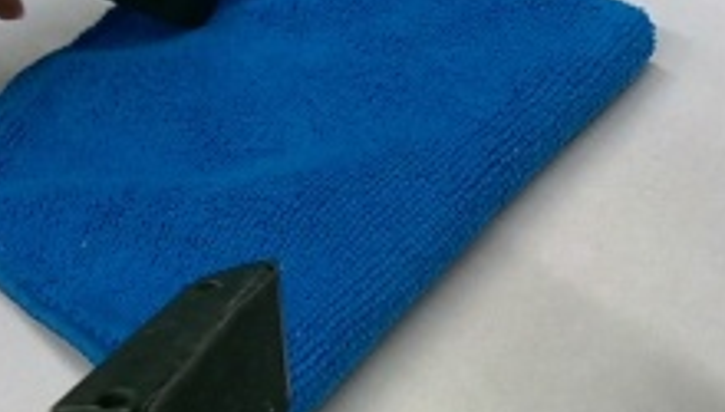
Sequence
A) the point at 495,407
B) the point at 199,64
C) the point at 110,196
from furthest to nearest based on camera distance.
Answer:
the point at 199,64
the point at 110,196
the point at 495,407

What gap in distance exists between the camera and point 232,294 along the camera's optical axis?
88mm

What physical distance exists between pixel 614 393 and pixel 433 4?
0.412ft

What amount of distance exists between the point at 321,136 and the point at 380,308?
5.7 cm

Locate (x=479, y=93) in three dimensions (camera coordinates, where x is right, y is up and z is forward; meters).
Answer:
(0.030, 0.029, 0.184)

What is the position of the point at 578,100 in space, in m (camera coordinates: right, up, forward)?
(0.054, 0.026, 0.174)

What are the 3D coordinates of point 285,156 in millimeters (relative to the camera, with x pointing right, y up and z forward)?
(-19, 13, 197)

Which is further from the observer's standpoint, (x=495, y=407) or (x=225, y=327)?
(x=495, y=407)

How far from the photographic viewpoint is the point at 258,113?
8.32 inches

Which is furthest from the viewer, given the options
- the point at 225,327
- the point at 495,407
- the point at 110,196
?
the point at 110,196

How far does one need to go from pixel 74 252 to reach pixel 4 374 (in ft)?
0.12

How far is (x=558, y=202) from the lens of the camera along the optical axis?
16.8 cm

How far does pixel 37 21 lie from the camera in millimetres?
320

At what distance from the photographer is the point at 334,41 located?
0.714ft

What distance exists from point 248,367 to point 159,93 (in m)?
0.16

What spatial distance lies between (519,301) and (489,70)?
6.5 cm

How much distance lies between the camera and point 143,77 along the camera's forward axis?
23.6 centimetres

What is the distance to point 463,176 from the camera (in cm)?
17.1

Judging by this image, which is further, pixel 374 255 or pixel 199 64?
pixel 199 64

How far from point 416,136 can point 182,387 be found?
0.12m

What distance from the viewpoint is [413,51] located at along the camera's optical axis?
0.667 ft

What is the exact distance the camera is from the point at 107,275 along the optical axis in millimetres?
195

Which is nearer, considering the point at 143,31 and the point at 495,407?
the point at 495,407
